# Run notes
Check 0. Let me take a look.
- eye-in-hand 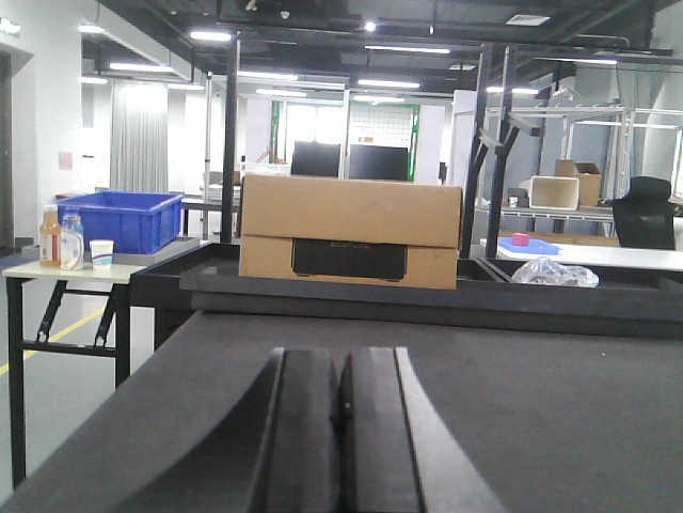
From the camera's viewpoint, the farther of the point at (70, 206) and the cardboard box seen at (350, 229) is the point at (70, 206).
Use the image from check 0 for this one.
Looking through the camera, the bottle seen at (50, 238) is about 65 in away.
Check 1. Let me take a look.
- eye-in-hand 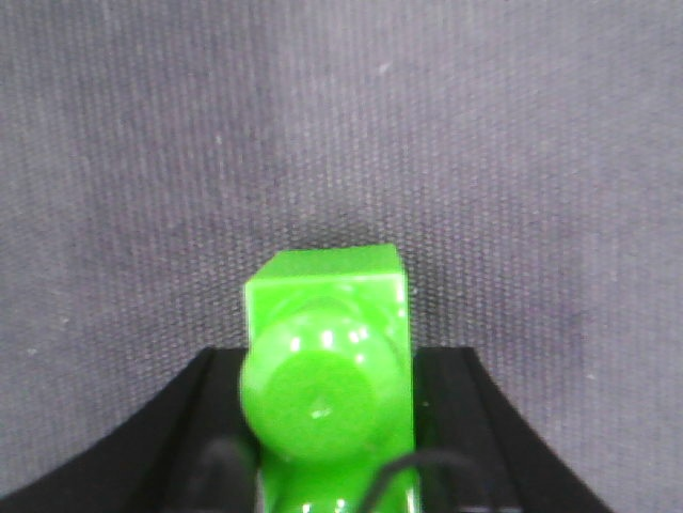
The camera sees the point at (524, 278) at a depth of 5 in.
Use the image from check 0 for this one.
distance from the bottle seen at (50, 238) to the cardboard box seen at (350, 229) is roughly 42 in
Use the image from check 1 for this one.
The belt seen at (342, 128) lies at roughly 5 in from the camera.
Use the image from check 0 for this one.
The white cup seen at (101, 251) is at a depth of 65 in.
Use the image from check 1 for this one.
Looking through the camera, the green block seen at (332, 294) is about 4 in away.
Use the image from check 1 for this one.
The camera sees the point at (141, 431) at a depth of 3 in.
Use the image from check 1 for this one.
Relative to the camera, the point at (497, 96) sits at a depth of 5 in.
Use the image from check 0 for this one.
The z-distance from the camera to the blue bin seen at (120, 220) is 68 in.
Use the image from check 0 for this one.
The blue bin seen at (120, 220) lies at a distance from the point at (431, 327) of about 44 in.
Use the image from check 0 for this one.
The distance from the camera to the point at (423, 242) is 43 in.
